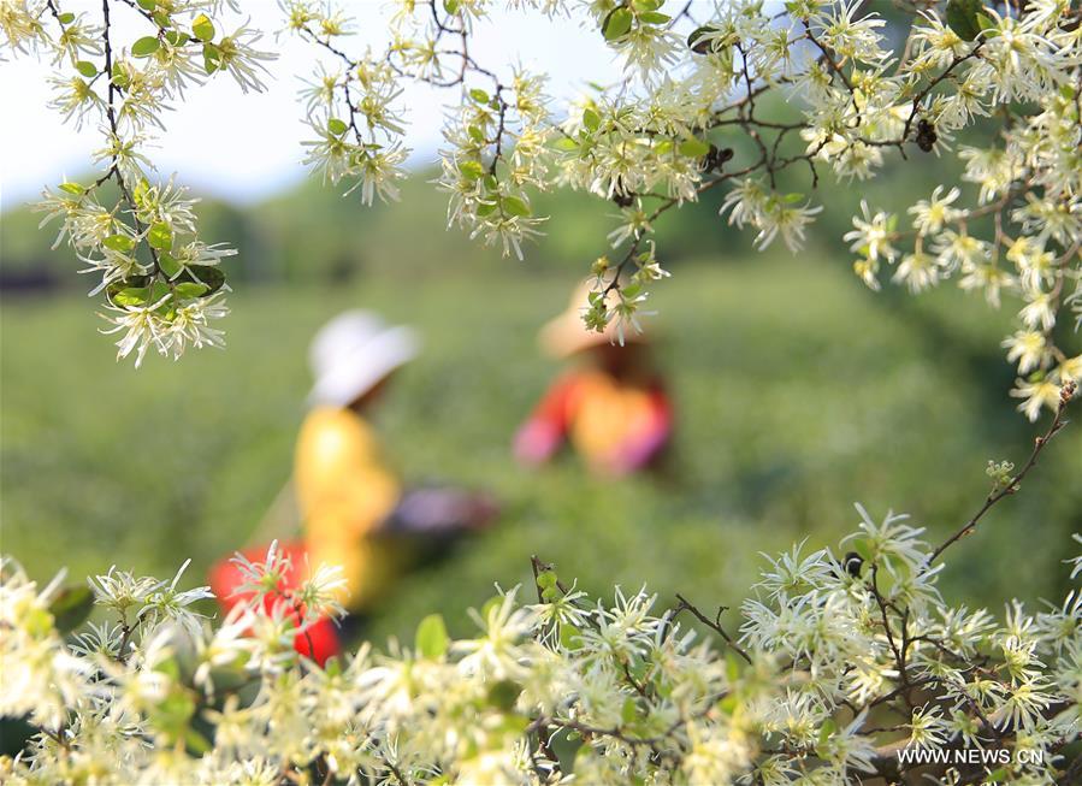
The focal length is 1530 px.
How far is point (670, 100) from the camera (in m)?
2.279
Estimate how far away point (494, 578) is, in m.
4.402
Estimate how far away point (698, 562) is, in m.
4.439
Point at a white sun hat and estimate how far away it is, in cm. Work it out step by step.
Position in the image: (356, 356)
Opposite edges: (308, 394), (404, 326)
Size in pixels = √((404 − 308)² + (394 − 326)²) = 118 px
Real size ≈ 36.5 cm
Depth = focal length × real size / size in pixels = 1530 × 36.5 / 118 = 473.3 cm
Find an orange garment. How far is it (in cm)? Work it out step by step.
Position in the image: (344, 501)
Opposite edges: (327, 407), (366, 604)
Size in pixels = √((366 − 327)² + (604 − 407)²) = 201 px
Real size ≈ 57.0 cm
Depth = focal length × real size / size in pixels = 1530 × 57.0 / 201 = 433.9 cm
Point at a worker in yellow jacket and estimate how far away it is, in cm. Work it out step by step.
Position in the image: (359, 465)
Opposite edges: (342, 315), (378, 597)
Size in pixels = √((378 − 342)² + (597 − 315)²) = 284 px
Real size ≈ 82.1 cm
Depth = focal length × real size / size in pixels = 1530 × 82.1 / 284 = 442.3 cm
